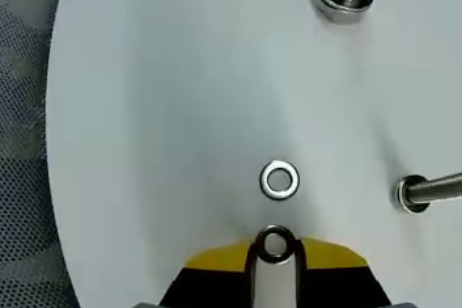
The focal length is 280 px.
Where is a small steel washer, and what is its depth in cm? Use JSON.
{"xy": [278, 165], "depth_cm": 13.4}
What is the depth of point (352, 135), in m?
0.138
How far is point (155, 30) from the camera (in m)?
0.164
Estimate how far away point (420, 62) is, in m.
0.150
